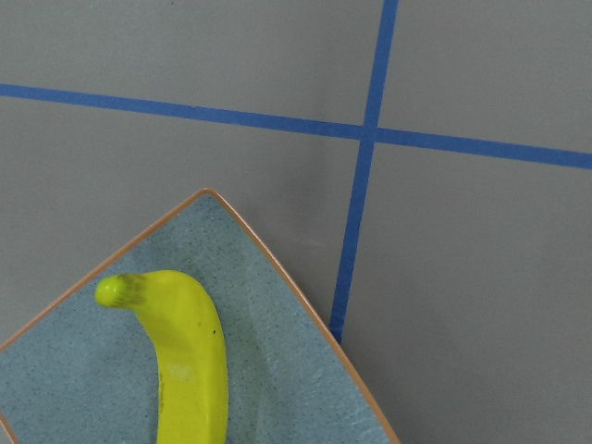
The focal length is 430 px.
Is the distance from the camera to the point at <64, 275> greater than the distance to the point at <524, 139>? yes
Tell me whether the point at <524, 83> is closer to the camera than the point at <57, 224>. yes
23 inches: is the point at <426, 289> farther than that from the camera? no
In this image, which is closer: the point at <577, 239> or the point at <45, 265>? point at <577, 239>
